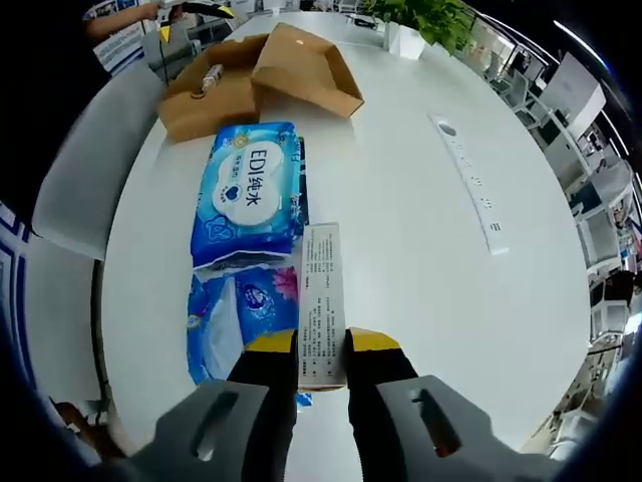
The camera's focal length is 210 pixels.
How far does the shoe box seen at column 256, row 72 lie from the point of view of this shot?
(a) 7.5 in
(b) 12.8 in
a

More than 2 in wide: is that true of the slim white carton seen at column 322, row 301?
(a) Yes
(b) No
b

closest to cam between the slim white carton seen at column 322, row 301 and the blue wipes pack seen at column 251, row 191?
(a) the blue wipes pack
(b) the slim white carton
b

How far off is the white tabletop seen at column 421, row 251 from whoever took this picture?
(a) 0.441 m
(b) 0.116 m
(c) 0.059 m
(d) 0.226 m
d

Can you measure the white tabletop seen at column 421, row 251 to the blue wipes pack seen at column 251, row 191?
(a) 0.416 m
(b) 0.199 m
b

